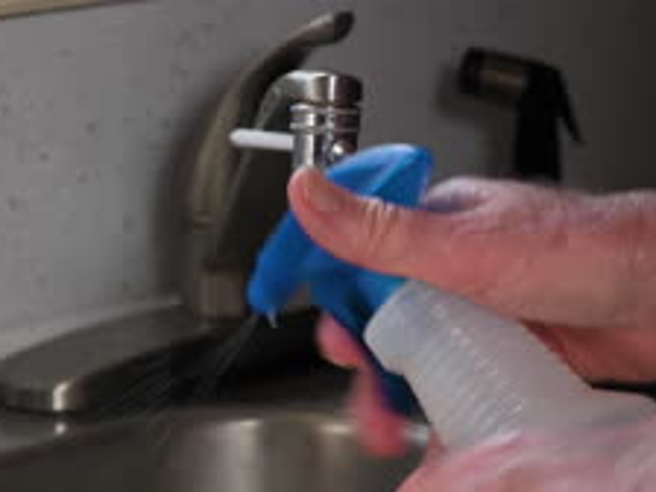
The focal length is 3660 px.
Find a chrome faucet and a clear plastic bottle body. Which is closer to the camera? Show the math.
Chrome faucet: at (212, 241), depth ≈ 164.8 cm
Clear plastic bottle body: at (484, 370), depth ≈ 123.6 cm
Compare the depths: 123.6 < 164.8
Closer: clear plastic bottle body
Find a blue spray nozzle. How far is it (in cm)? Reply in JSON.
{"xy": [332, 273], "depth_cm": 132.6}
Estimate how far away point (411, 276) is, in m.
1.294
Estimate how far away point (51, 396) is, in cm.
158.5
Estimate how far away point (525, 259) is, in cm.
133.6
